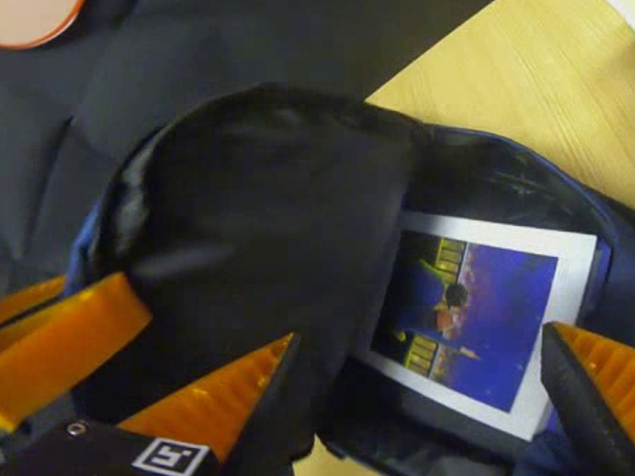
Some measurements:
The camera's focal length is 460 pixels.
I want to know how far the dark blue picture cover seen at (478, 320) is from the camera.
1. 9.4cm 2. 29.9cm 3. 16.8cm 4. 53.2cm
2
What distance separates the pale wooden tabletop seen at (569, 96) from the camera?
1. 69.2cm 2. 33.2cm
2
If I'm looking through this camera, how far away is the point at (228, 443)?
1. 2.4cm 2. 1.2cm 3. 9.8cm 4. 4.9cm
3
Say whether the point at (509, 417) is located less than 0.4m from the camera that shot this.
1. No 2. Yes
2
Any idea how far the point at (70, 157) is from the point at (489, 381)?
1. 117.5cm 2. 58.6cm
2
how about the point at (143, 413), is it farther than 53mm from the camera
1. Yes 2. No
1
